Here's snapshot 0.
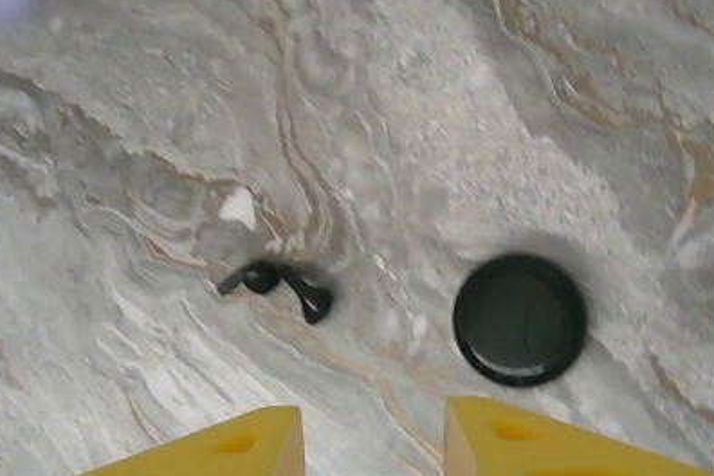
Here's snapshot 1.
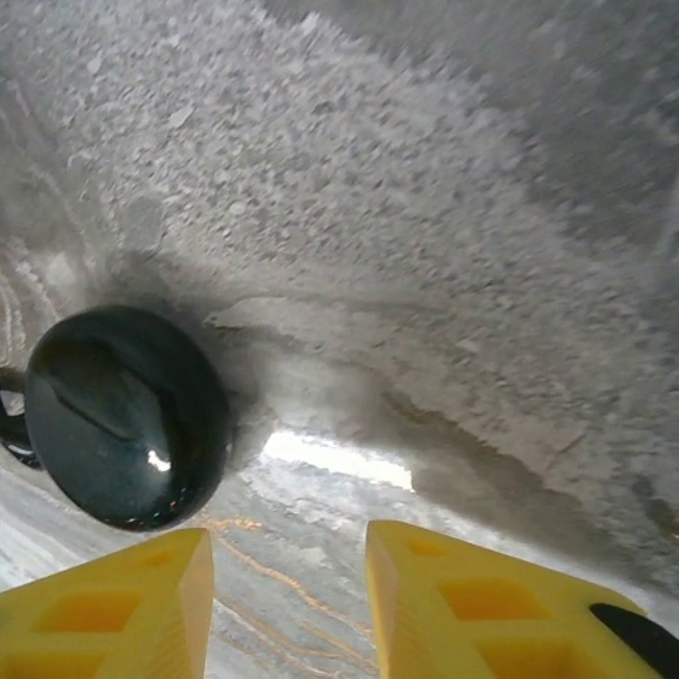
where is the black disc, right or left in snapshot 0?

right

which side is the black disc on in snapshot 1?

left

